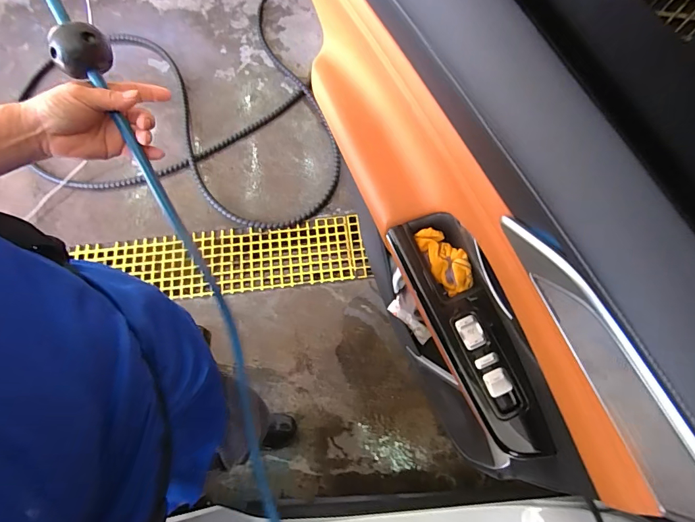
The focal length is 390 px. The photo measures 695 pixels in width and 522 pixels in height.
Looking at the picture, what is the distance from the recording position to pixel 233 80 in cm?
201.2

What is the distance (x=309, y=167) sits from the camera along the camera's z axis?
1769mm

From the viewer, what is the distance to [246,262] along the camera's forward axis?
5.305 ft

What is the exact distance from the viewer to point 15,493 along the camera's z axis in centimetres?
19.2

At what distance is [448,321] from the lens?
1.730 feet

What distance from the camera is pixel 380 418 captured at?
1.341 metres

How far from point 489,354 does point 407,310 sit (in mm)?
305

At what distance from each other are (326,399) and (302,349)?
197 mm

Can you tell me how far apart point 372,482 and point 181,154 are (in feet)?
5.148

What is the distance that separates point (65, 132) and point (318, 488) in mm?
1250

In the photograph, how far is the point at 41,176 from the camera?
1.806m

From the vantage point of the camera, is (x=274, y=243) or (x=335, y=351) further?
(x=274, y=243)

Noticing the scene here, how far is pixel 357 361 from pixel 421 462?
1.268ft

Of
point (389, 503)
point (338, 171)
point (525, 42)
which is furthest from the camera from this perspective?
point (338, 171)

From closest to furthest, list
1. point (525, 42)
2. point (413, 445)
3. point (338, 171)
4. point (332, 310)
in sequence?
1. point (525, 42)
2. point (413, 445)
3. point (332, 310)
4. point (338, 171)

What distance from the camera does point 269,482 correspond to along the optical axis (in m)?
1.287

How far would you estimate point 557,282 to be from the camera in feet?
1.057

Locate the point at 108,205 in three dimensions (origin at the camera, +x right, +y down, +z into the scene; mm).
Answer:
(-1072, -246, 1765)

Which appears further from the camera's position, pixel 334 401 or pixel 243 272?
pixel 243 272

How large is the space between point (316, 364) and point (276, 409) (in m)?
0.202

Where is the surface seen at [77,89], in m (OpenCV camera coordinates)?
(-0.294, -0.187, 0.429)

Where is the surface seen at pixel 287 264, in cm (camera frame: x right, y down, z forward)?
(-24.2, 1.5, 160.2)

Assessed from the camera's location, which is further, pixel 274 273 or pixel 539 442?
pixel 274 273
